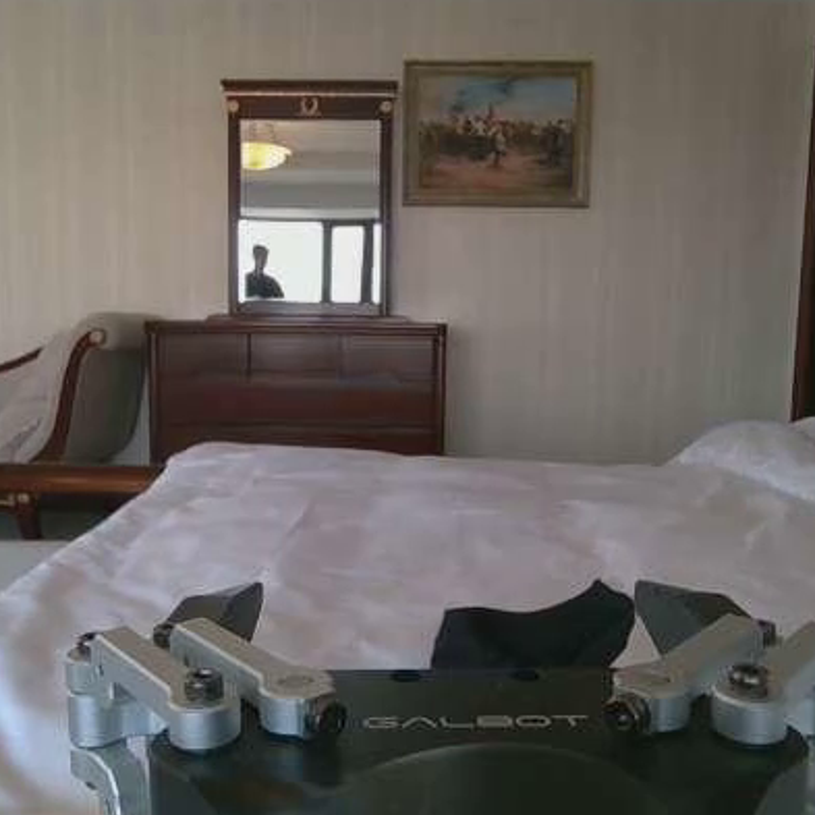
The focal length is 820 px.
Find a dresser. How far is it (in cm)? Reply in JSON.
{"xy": [285, 380], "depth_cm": 312.0}
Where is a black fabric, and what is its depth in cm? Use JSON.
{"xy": [583, 629], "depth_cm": 56.9}
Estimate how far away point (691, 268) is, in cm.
353.8
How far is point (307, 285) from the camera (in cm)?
353.4
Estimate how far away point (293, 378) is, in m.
3.119
